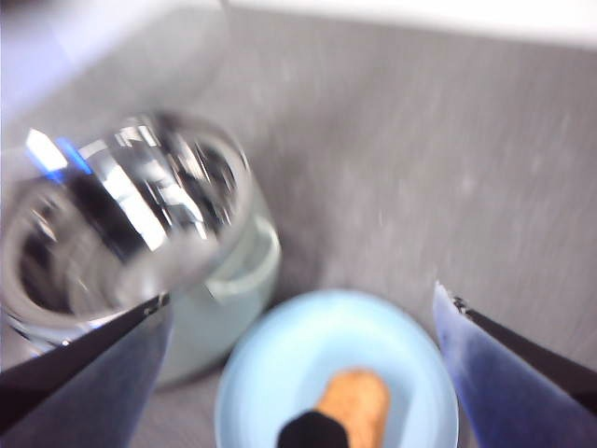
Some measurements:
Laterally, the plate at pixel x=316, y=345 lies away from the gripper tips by 0.4 inches right.
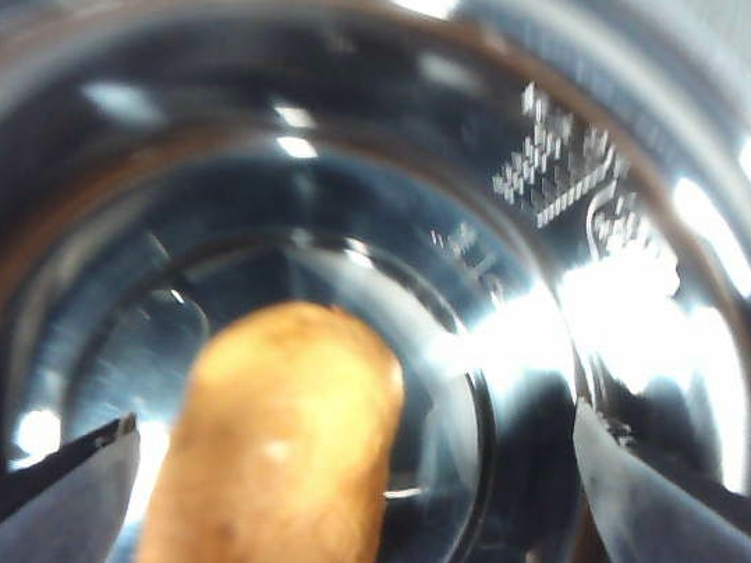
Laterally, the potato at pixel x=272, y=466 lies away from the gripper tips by 0.8 inches left.
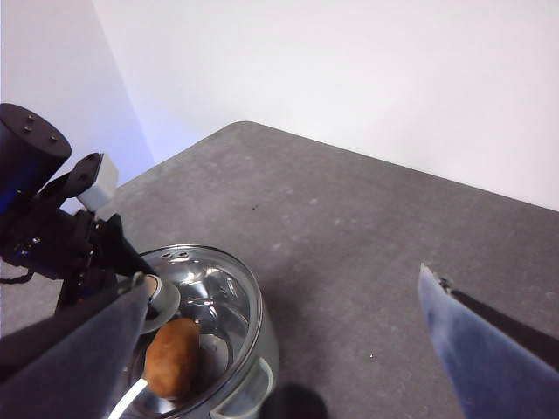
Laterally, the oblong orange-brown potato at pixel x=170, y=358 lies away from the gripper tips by 5.1 inches left.
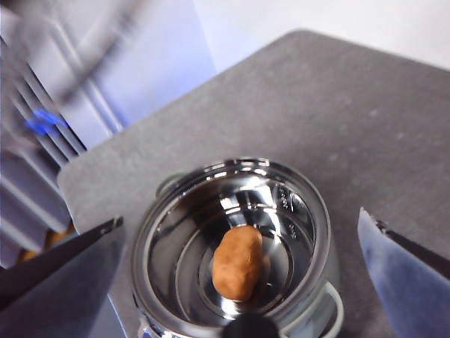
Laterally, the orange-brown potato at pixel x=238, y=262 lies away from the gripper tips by 0.3 inches left.
